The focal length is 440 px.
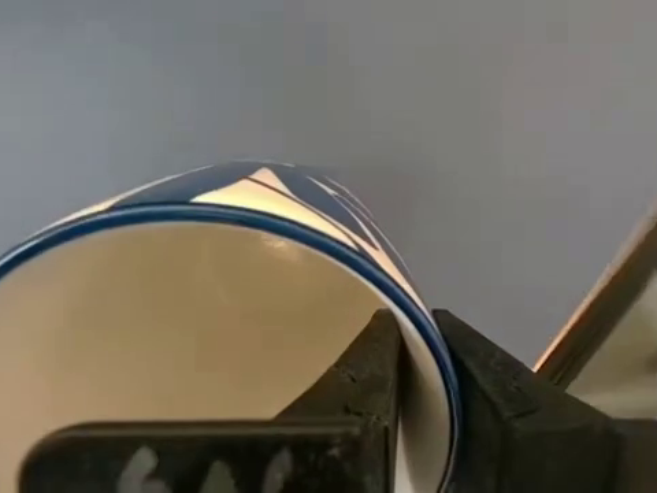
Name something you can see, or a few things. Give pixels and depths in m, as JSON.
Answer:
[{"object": "blue-rimmed cream mug", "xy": [193, 343], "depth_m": 0.122}]

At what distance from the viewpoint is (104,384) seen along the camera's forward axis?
113 millimetres

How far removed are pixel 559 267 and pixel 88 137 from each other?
0.198 metres

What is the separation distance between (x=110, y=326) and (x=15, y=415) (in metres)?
0.025

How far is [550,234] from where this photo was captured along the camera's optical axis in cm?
18.7

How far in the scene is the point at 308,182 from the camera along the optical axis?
0.167 m

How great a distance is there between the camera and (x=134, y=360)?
4.60 inches

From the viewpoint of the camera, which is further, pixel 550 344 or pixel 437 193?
pixel 550 344

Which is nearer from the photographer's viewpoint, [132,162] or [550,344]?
[132,162]

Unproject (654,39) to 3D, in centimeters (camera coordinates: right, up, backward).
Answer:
(12.9, 8.2, -16.2)

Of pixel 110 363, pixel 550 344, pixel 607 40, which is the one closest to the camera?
pixel 110 363

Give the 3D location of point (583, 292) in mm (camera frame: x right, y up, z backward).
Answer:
(122, -22, -199)

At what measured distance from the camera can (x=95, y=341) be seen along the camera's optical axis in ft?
0.365

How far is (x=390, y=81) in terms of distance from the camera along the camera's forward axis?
16.3 centimetres

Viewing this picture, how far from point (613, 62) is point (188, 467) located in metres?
0.200

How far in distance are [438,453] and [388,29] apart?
5.48 inches

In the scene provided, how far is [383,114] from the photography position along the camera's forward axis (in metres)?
0.167

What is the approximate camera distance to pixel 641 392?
0.728ft
